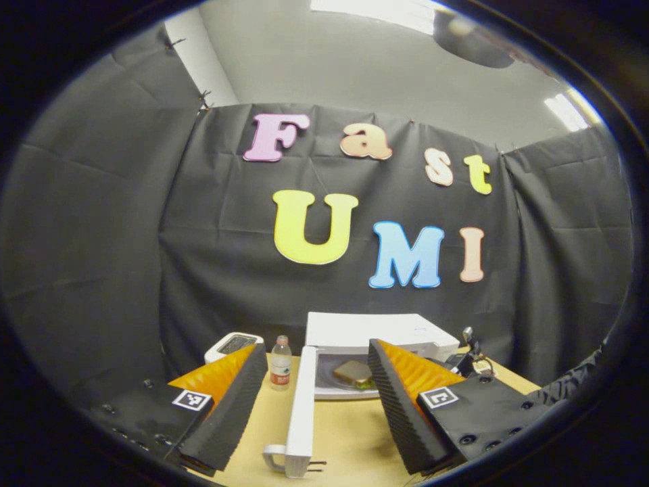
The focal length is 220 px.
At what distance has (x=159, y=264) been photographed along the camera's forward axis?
2.338 ft

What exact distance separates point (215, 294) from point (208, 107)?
123.0 centimetres

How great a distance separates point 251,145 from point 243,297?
801 millimetres

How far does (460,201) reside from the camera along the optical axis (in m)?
0.99

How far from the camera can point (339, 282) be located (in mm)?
871

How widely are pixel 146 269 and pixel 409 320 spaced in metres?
1.02

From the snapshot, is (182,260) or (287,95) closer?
(182,260)

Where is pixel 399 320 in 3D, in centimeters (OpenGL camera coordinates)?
(26.8, -30.5, -68.7)

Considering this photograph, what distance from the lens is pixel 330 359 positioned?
2.018 feet

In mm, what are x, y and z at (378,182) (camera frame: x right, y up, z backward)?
(255, 324, -963)

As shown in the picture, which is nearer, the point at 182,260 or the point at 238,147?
the point at 182,260

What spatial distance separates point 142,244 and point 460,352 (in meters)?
1.53

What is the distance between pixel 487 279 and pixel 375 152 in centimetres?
98.3

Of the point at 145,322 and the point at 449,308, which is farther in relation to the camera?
the point at 449,308

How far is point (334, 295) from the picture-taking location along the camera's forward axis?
0.86 metres

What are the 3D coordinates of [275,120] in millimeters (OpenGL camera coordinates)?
(-252, 741, -954)

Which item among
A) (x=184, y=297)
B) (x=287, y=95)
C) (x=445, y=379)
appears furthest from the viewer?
(x=287, y=95)

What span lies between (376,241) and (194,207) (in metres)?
0.81

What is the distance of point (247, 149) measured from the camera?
904mm

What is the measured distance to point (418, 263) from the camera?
3.016 feet

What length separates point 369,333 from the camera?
0.56m

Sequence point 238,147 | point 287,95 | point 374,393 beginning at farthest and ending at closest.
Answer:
point 287,95, point 238,147, point 374,393

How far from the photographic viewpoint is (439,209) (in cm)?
97.3
